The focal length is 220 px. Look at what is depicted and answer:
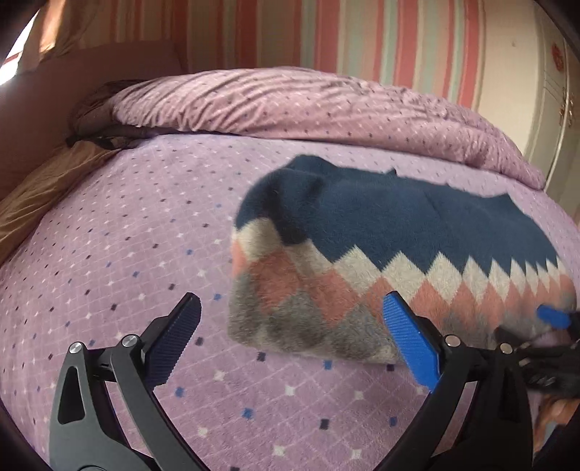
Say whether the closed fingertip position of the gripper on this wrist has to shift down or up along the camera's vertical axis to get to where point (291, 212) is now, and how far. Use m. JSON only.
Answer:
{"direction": "up", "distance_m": 0.055}

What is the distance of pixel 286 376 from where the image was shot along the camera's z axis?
0.139m

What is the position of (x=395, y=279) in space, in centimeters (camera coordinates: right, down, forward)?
(9.2, 4.1, 17.7)

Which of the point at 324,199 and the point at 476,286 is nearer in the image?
the point at 476,286

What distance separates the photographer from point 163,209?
0.297 metres

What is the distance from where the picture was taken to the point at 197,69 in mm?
1188

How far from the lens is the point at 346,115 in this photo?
0.485 metres

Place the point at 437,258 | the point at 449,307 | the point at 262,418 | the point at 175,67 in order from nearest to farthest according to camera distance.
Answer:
the point at 262,418 < the point at 449,307 < the point at 437,258 < the point at 175,67

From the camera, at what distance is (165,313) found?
171mm

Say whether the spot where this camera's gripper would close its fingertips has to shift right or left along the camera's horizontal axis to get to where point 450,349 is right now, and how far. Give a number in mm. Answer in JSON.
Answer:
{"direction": "right", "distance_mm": 59}

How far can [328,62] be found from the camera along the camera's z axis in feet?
3.621

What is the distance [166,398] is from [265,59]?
63.40 inches

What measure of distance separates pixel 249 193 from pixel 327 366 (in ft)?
0.577

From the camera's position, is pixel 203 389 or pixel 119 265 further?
pixel 119 265

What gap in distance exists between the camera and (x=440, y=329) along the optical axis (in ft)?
0.459

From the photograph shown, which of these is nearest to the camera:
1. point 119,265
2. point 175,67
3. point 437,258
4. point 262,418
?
point 262,418

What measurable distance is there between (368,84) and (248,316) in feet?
2.571

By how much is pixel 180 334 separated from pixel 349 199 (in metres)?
0.229

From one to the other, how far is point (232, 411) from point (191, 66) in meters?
1.809

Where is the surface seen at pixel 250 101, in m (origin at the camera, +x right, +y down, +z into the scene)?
(-0.100, -0.332, 0.494)

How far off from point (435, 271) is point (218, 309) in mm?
201

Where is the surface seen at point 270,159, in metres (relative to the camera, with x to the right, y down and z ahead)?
(-0.037, -0.144, 0.426)

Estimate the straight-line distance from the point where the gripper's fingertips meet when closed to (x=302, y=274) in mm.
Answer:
38

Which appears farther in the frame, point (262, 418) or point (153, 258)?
point (153, 258)

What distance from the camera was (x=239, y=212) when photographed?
0.202 metres

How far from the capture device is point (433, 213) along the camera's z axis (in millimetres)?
229

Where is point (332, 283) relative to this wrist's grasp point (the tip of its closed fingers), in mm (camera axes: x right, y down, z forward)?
(33, 5, 39)
